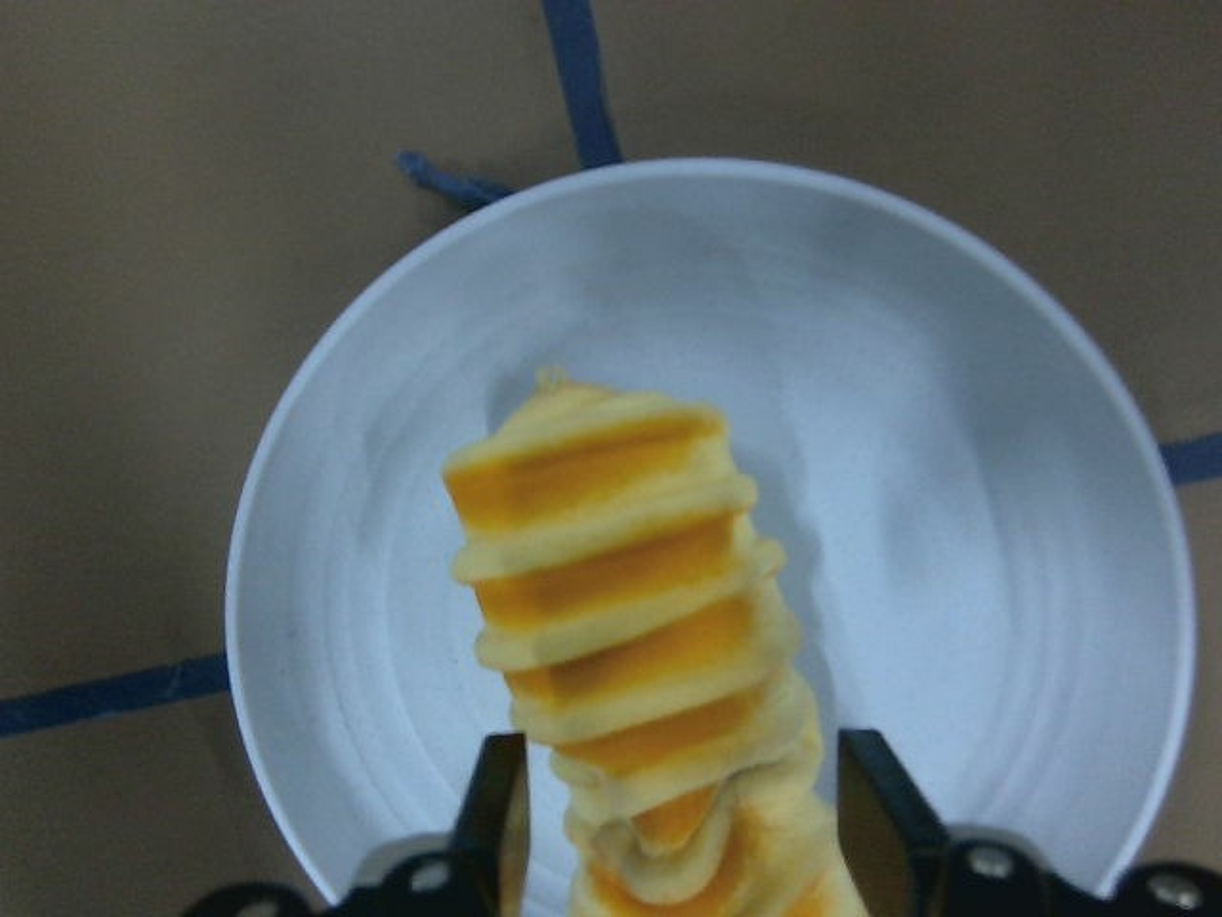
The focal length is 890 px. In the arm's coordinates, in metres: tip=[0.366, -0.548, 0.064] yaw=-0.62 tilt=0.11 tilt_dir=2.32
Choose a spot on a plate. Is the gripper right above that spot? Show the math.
Plate: pixel (951, 459)
Where the gripper would land: (680, 781)
Error right in the image ≈ 0.060 m
Error up in the image ≈ 0.053 m
Image right, in the arm's axes = (cos(yaw), sin(yaw)) = (cos(-0.62), sin(-0.62)) = (0.814, -0.581)
Image up, in the arm's axes = (-sin(yaw), cos(yaw)) = (0.581, 0.814)
Move = error right · image right + error up · image up = 0.060 · (0.814, -0.581) + 0.053 · (0.581, 0.814) = (0.080, 0.008) m
Target = tip + move = (0.366, -0.548) + (0.080, 0.008) = (0.446, -0.540) m
Length of the move = √(0.080² + 0.008²) = 0.080 m
Lined up (within 0.02 m)? 0.080 ≥ 0.02, so no
